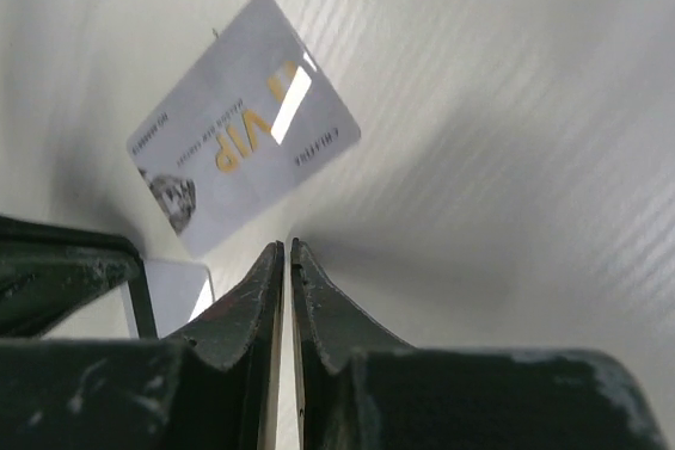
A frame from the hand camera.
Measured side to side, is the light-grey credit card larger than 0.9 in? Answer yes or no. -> Yes.
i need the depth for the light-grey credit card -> 5.8 in.
